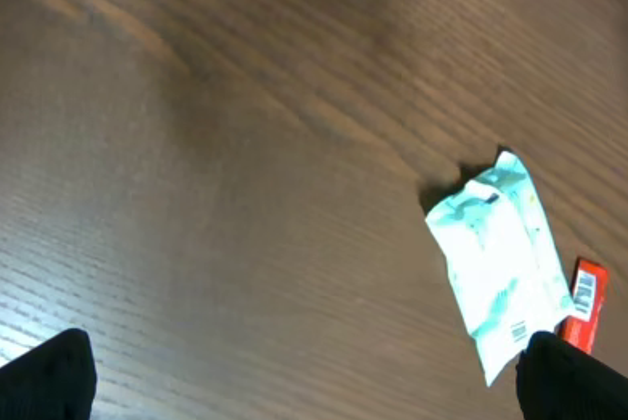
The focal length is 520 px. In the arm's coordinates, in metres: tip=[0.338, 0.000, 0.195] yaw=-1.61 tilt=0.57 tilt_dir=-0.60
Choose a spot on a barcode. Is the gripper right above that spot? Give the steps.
Barcode: at (585, 279)
Where the gripper would land: (176, 240)
Offset right in the picture ≈ 0.290 m
Offset up in the picture ≈ -0.034 m
Picture right, in the arm's axes = (cos(yaw), sin(yaw)) = (cos(-1.61), sin(-1.61)) = (-0.039, -0.999)
Picture up, in the arm's axes = (-sin(yaw), cos(yaw)) = (0.999, -0.039)
Move = offset right * picture right + offset up * picture up = 0.290 * (-0.039, -0.999) + (-0.034) * (0.999, -0.039) = (-0.045, -0.288) m
Target = tip + move = (0.338, 0.000) + (-0.045, -0.288) = (0.293, -0.288) m
Length of the move = sqrt((-0.045)^2 + (-0.288)^2) = 0.291 m
Lined up (within 0.02 m)? 0.291 >= 0.02, so no
